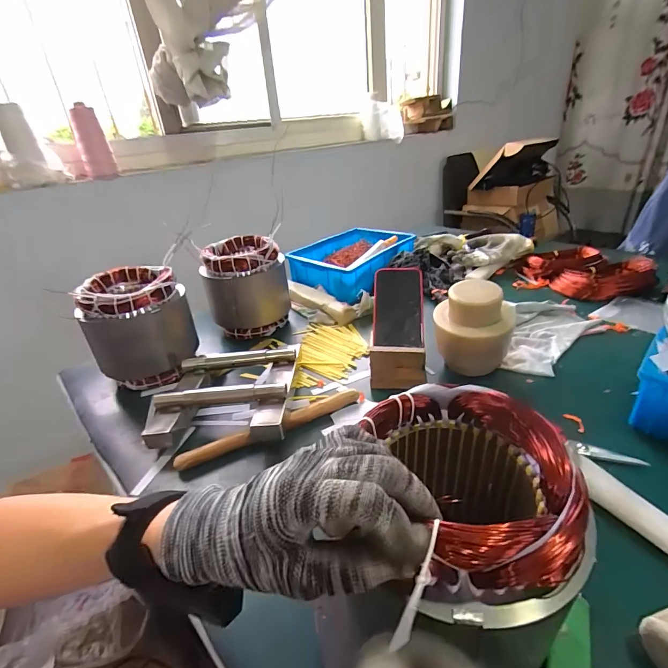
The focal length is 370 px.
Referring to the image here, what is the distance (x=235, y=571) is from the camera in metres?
0.193

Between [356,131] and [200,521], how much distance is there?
5.304 ft

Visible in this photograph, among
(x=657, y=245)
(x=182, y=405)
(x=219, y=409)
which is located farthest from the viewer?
(x=657, y=245)

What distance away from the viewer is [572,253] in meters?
0.873

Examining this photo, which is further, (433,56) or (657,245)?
(433,56)

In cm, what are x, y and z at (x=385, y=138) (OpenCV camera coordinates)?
(21.5, -82.3, 156.7)

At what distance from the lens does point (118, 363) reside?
55.9 cm

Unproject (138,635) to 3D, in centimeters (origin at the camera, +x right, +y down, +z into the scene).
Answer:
(-32.2, 49.5, 61.3)

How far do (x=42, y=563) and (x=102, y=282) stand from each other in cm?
45.9

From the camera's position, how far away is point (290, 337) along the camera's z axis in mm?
715

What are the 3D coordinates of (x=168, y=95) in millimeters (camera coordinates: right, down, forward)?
(-443, -636, 996)

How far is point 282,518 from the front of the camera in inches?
7.01

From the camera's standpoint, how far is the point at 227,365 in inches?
22.44

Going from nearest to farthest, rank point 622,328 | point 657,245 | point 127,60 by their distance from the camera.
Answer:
point 622,328 → point 657,245 → point 127,60

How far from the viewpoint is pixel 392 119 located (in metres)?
1.502

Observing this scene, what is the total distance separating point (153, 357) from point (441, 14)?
2.092 m

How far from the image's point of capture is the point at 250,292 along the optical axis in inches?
28.58

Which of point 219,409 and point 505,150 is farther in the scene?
point 505,150

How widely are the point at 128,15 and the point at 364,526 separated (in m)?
1.280

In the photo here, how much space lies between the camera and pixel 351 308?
2.395 ft

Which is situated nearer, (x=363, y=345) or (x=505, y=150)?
(x=363, y=345)

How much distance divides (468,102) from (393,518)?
2.082 metres

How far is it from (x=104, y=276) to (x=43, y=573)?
0.461m
